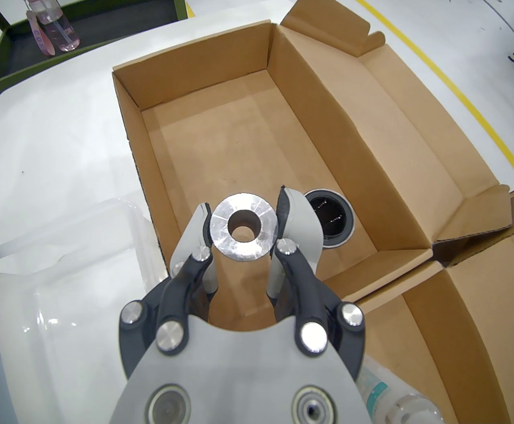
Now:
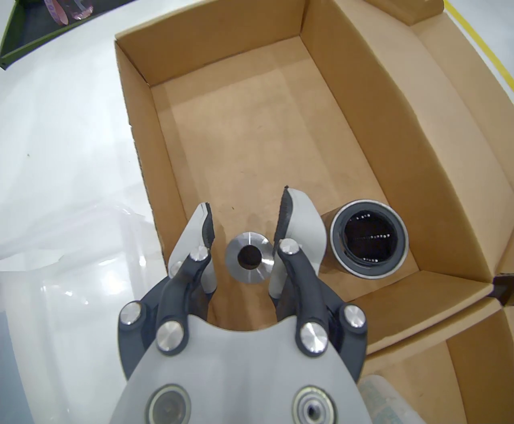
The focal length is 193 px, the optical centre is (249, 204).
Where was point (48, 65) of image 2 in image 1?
[42, 92]
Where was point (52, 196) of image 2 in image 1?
[47, 208]
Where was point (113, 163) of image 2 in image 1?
[107, 176]
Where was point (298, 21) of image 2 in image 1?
[265, 58]
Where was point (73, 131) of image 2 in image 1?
[68, 149]
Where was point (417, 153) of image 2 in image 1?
[359, 154]
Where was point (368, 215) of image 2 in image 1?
[325, 201]
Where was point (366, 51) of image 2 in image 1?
[316, 80]
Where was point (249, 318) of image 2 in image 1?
[236, 304]
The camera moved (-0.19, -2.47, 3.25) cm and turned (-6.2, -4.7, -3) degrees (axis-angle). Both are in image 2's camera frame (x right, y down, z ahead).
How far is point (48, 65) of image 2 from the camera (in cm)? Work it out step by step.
In image 1: (42, 92)
Lens distortion: too large to triangulate
Depth ~ 26.7 cm
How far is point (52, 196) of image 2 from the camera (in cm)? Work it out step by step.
In image 1: (47, 208)
Lens distortion: too large to triangulate
Depth ~ 22.4 cm
